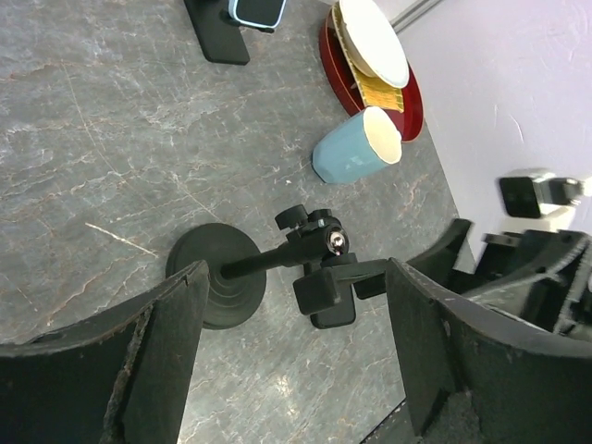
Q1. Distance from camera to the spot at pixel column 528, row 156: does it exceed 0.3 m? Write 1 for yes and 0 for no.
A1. 1

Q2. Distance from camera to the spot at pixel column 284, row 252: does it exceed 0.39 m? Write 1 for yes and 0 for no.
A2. 0

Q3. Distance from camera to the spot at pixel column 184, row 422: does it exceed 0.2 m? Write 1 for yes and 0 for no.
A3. 1

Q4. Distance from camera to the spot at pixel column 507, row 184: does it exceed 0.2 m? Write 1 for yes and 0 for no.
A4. 1

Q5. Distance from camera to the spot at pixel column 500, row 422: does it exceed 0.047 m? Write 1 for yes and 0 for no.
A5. 1

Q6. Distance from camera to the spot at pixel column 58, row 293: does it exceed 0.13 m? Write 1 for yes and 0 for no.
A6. 1

